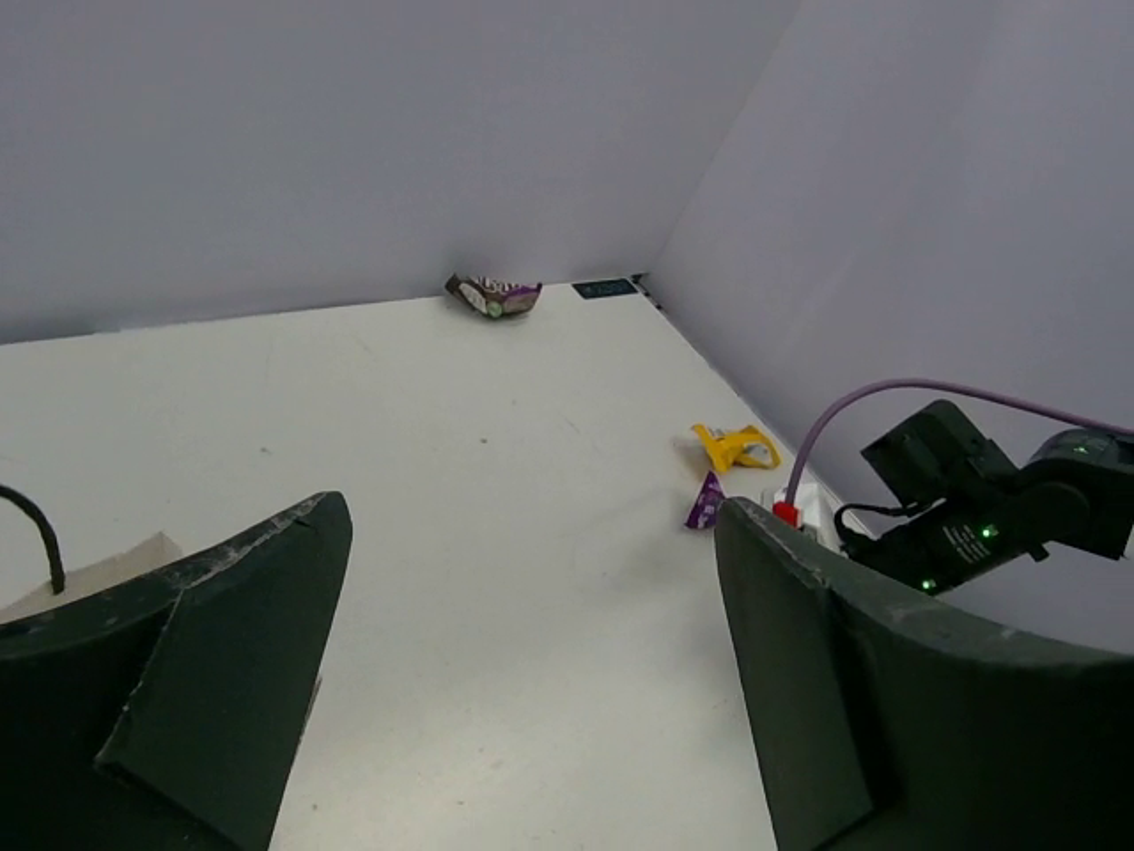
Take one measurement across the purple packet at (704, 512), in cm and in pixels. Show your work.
Physical span ≈ 5.3 cm
Endpoints: (696, 529), (718, 483)
Apparent span = √((718 - 696)² + (529 - 483)²) = 51 px
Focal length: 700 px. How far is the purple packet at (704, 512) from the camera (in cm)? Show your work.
Distance = focal length × physical span / apparent span = 700 × 5.3 / 51 = 72.7 cm
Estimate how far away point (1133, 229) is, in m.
0.622
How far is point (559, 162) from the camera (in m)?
0.790
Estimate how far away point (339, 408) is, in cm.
66.1
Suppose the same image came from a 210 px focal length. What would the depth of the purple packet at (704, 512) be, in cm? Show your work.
Distance = focal length × physical span / apparent span = 210 × 5.3 / 51 = 21.8 cm
